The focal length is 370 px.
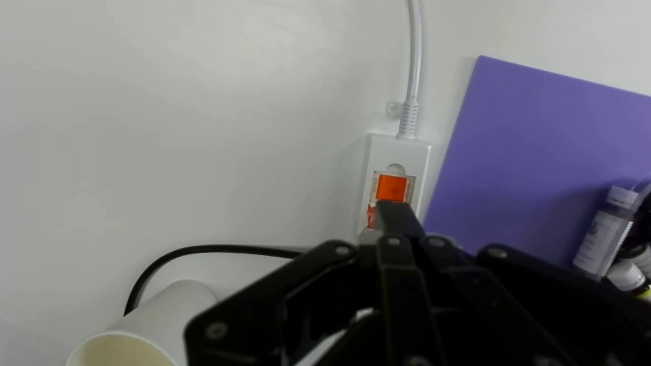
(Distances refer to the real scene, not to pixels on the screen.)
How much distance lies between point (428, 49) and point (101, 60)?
283 mm

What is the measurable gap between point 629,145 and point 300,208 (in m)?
0.281

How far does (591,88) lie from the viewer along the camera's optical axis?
30.2 cm

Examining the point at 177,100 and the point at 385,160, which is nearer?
the point at 385,160

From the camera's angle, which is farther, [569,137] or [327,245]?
[569,137]

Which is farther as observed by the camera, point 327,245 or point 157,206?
point 157,206

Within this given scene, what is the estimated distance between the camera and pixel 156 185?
0.348 meters

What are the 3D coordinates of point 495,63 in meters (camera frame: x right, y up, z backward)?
(0.136, 0.099, -0.304)

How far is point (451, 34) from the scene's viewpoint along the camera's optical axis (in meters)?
0.303

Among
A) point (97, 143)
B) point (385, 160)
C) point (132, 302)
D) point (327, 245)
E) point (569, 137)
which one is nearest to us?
point (327, 245)

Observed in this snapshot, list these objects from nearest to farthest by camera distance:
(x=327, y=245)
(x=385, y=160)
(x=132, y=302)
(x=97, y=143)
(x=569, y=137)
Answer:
(x=327, y=245) < (x=385, y=160) < (x=569, y=137) < (x=97, y=143) < (x=132, y=302)

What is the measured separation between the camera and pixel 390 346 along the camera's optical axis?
0.241 ft

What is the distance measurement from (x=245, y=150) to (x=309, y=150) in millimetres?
58

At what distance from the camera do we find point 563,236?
1.072 feet

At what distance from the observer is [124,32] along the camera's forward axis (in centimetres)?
32.2

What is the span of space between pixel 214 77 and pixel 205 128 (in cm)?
4.6

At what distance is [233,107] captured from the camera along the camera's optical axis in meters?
0.328

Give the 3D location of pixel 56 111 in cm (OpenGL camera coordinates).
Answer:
(-24.8, 6.8, -34.1)

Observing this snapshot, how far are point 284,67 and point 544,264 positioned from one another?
0.850 ft

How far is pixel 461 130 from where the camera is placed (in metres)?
0.317

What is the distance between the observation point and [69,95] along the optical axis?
337 mm

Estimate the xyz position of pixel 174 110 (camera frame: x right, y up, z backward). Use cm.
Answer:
(-13.7, 6.6, -33.3)

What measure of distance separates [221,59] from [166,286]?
0.225 m
